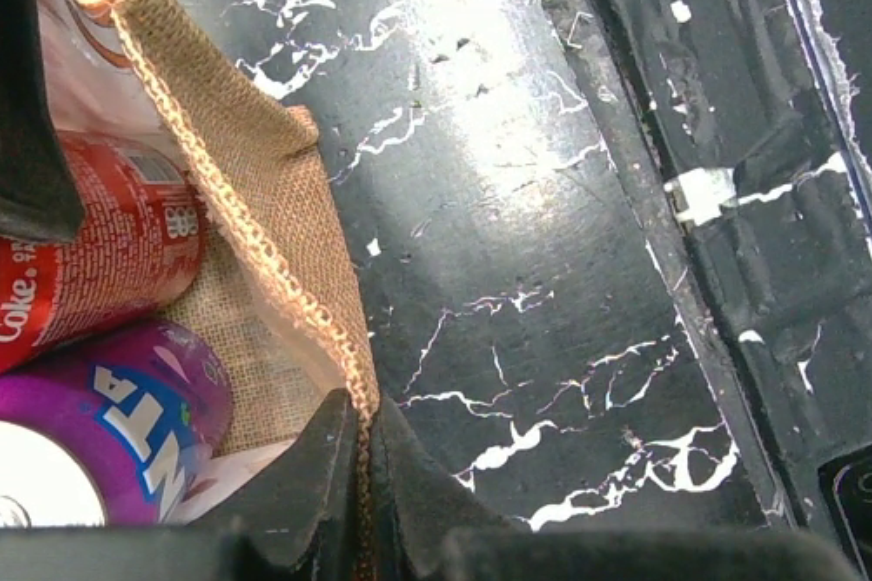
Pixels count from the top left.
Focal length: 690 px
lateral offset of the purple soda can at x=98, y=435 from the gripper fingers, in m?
Just about 0.065 m to the left.

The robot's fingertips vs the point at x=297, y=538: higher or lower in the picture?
In the picture, the robot's fingertips appear higher than the point at x=297, y=538.

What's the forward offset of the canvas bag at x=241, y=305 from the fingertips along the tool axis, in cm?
It's 9.1 cm.

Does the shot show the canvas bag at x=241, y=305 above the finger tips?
Yes.

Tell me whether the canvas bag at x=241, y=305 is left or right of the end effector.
Confirmed: left.

